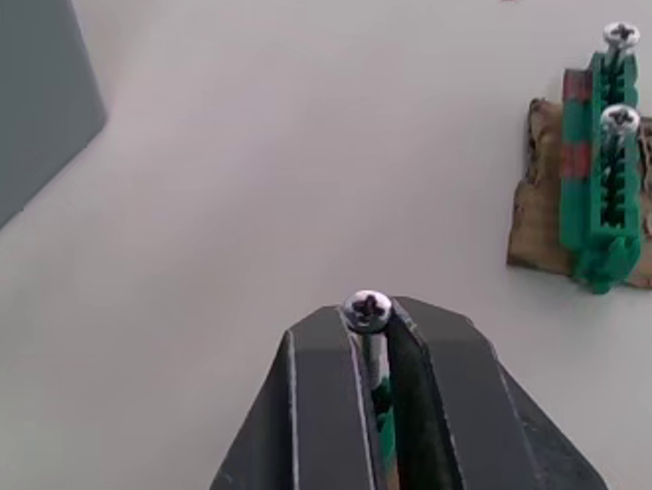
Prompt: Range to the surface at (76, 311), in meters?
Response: 0.147 m

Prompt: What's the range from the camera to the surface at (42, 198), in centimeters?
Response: 16.1 cm

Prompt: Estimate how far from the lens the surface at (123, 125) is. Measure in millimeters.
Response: 169 mm

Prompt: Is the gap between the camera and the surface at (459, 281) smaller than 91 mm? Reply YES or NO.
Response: NO

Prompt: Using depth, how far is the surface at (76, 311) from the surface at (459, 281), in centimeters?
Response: 7.5 cm

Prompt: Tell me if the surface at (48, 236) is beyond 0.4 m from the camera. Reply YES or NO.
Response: NO

